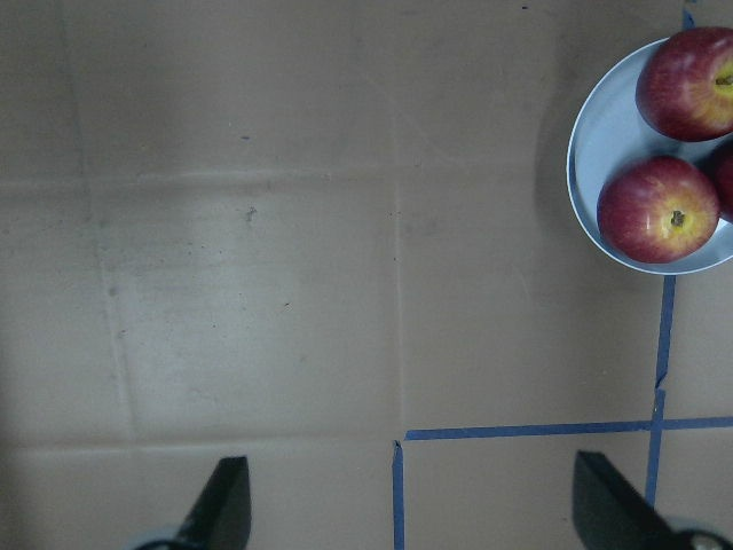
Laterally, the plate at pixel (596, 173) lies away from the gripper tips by 6.6 inches to the right.
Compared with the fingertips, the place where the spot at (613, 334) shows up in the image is higher.
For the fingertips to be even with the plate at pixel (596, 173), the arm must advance 11.1 inches.
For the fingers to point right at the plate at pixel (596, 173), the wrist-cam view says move up.
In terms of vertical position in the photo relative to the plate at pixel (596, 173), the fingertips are further down.
